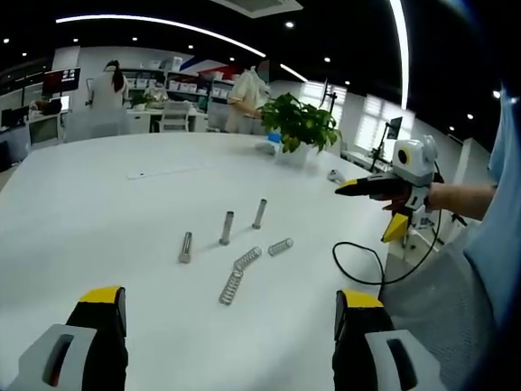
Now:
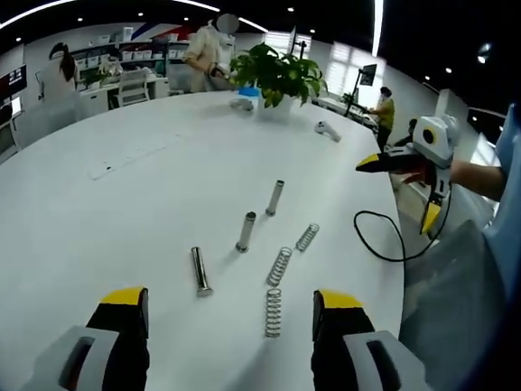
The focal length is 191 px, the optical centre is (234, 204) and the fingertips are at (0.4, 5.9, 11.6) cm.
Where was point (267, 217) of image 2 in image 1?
[252, 229]
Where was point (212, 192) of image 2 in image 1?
[216, 206]
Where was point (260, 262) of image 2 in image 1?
[234, 254]
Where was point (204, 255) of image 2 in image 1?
[193, 239]
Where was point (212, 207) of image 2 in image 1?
[212, 214]
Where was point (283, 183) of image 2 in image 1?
[266, 202]
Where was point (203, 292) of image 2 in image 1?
[184, 256]
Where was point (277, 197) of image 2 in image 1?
[261, 213]
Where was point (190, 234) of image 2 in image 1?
[188, 227]
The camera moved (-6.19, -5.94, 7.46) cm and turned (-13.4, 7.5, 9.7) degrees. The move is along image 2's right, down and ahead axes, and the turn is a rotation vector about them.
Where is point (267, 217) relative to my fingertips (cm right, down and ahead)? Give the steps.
In image 1: (252, 229)
Lens distortion: small
Corrected for the turn = (252, 229) rotated by (13.4, -7.5, -9.7) degrees = (227, 183)
Parallax in x = 227 - 267 = -40 px
Pixels from centre = 227 - 234 = -7 px
Depth = (focal length * move right - pixels from centre * move ahead) / parallax = (191 * (-6.19) - (-7) * 7.46) / (-40) = (-1182.29 - (-52.22)) / (-40) = -1130.07 / (-40) = 28.3 cm
Right of the camera = (x - centre x) * depth / focal length = (267 - 234) * 28.3 / 191 = 4.9 cm
Down from the camera = (y - centre y) * depth / focal length = (217 - 204) * 28.3 / 191 = 1.9 cm
From the fingertips = (right, down, depth) - fingertips = (4.9, 1.9, 28.3) - (0.4, 5.9, 11.6) = (4.5, -4.0, 16.7) cm
Is that point where the fingertips would close? no
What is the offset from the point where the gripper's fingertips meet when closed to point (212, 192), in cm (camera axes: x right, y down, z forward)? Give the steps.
In image 1: (216, 206)
Lens distortion: small
Corrected for the turn = (216, 206) rotated by (13.4, -7.5, -9.7) degrees = (186, 166)
Parallax in x = 186 - 212 = -26 px
Pixels from centre = 186 - 234 = -48 px
Depth = (focal length * move right - pixels from centre * move ahead) / parallax = (191 * (-6.19) - (-48) * 7.46) / (-26) = (-1182.29 - (-358.08)) / (-26) = -824.21 / (-26) = 31.7 cm
Right of the camera = (x - centre x) * depth / focal length = (212 - 234) * 31.7 / 191 = -3.7 cm
Down from the camera = (y - centre y) * depth / focal length = (192 - 204) * 31.7 / 191 = -2.0 cm
From the fingertips = (right, down, depth) - fingertips = (-3.7, -2.0, 31.7) - (0.4, 5.9, 11.6) = (-4.1, -7.9, 20.1) cm
Is that point where the fingertips would close? no
